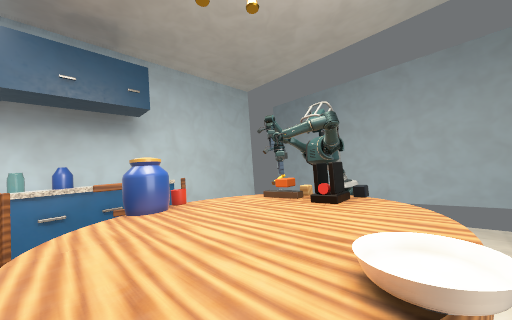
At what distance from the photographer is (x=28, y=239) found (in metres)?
1.927

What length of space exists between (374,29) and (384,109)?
2.014 m

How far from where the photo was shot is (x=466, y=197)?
379.0 cm

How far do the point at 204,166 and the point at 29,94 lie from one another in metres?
2.631

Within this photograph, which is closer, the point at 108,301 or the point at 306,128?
the point at 108,301

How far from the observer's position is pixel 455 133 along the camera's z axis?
3.876 m

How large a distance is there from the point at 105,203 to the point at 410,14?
15.525ft

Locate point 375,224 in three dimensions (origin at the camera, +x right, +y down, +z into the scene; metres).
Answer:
(0.342, 0.184, 0.589)

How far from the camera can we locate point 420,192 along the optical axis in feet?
13.943

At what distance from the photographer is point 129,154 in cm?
331.1

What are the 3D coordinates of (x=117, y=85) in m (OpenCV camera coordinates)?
(-1.759, -0.946, 2.615)

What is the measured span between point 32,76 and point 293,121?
17.982 feet

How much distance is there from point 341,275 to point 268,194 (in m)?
0.963

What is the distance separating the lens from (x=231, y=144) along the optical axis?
4.856 meters

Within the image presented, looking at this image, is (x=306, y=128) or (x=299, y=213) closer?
(x=299, y=213)

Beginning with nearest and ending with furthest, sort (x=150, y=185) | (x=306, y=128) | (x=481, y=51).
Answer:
1. (x=150, y=185)
2. (x=306, y=128)
3. (x=481, y=51)

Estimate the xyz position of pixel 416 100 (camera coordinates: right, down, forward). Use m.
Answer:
(3.327, -1.233, 4.269)

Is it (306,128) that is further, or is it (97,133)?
(97,133)

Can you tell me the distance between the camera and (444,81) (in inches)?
156.24

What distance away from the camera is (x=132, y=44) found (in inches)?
123.96

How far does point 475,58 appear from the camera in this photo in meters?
3.681

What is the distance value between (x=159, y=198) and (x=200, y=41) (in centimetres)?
299.3

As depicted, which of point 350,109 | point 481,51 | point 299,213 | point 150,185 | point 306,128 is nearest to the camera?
point 299,213
